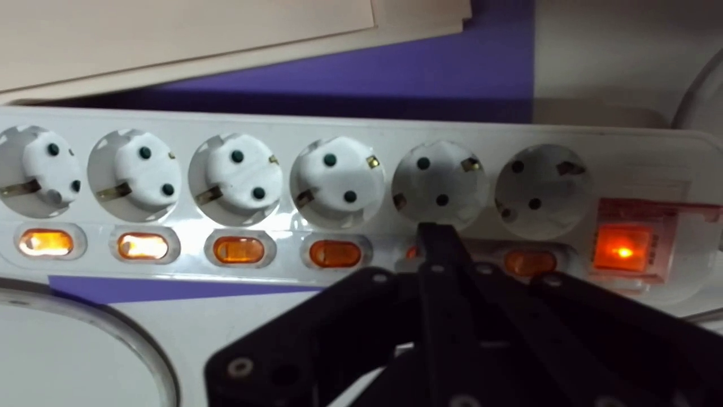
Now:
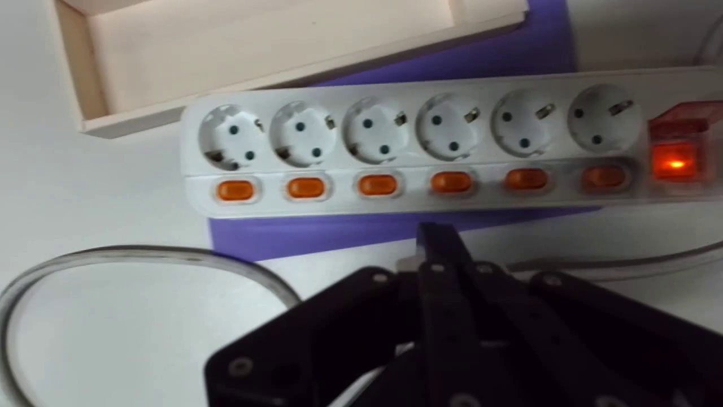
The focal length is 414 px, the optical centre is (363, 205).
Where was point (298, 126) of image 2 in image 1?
[142, 154]
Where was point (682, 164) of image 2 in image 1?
[631, 253]
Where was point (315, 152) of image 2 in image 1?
[166, 190]
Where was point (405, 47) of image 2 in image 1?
[288, 55]
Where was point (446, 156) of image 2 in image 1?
[338, 210]
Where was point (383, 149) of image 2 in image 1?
[257, 193]
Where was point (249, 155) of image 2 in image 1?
[76, 185]
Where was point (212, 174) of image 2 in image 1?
[13, 219]
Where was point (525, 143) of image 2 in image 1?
[442, 201]
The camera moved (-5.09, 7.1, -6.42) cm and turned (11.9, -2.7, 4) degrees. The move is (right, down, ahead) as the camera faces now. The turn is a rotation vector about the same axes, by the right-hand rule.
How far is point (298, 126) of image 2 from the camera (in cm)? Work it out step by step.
Same point in image 1: (142, 154)
Lens distortion: small
Without the rotation = (142, 154) rotated by (-11.9, 2.7, -4) degrees = (167, 255)
Disparity in x = 167 - 298 = -131 px
Pixels from centre = 167 - 363 = -196 px
Depth = (focal length * move right - pixels from centre * move ahead) / disparity = (414 * (-5.09) - (-196) * (-6.42)) / (-131) = (-2107.26 - 1258.32) / (-131) = -3365.58 / (-131) = 25.7 cm
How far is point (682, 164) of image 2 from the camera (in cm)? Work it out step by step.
Same point in image 1: (631, 253)
Lens distortion: small
Without the rotation = (631, 253) rotated by (-11.9, 2.7, -4) degrees = (678, 325)
Disparity in y = 325 - 164 = 161 px
Pixels from centre = 325 - 205 = 120 px
Depth = (focal length * move down - pixels from centre * move ahead) / disparity = (414 * 7.1 - 120 * (-6.42)) / 161 = (2939.4 - (-770.4)) / 161 = 3709.8 / 161 = 23.0 cm
